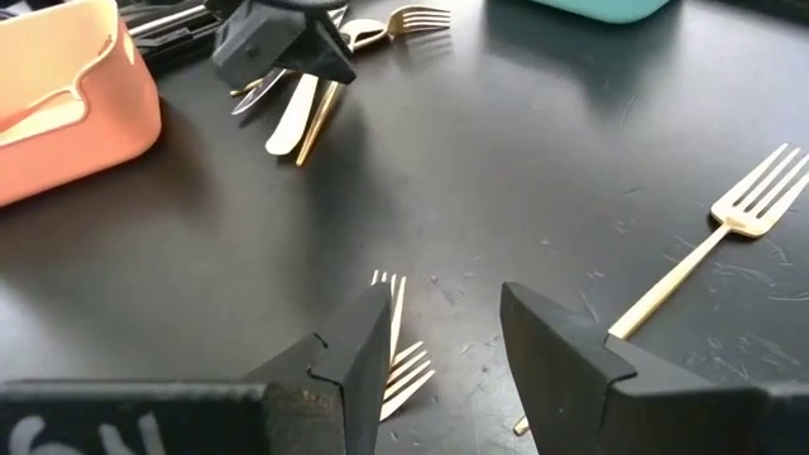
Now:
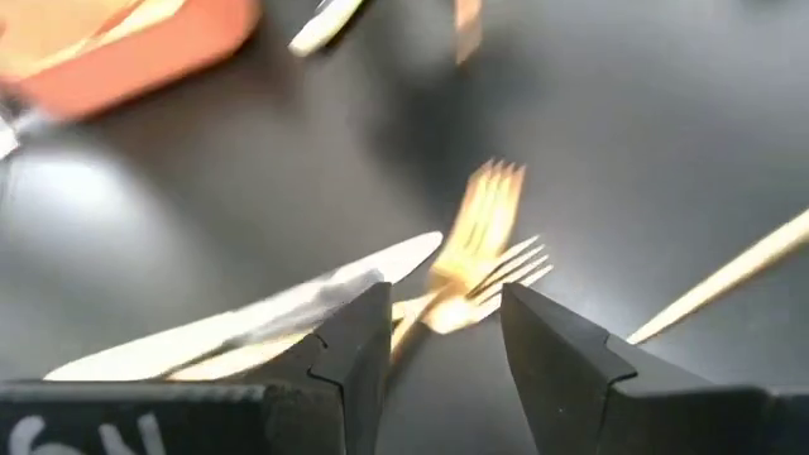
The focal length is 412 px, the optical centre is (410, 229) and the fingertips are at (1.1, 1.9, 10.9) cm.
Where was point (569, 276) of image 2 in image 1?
[461, 371]
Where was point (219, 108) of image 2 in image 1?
[122, 209]
